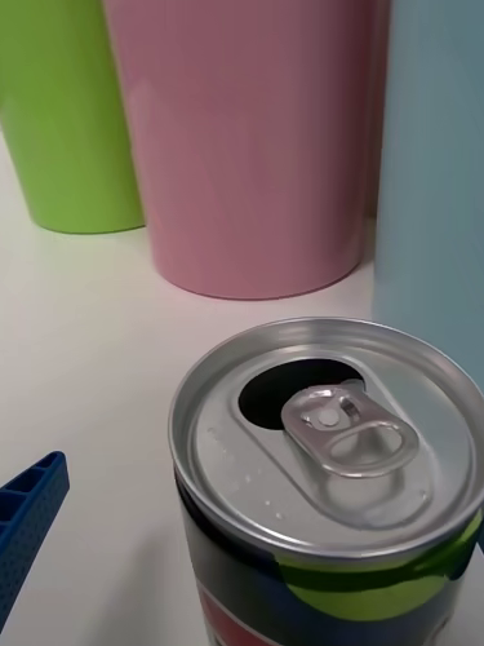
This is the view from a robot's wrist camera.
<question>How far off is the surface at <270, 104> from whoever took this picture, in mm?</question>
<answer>246</answer>
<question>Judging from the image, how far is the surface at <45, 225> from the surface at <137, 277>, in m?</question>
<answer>0.127</answer>
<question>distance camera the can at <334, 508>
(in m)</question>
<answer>0.071</answer>
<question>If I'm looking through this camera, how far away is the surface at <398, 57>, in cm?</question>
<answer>19.3</answer>
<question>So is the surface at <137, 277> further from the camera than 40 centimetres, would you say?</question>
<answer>no</answer>
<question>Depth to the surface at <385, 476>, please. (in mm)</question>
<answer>75</answer>
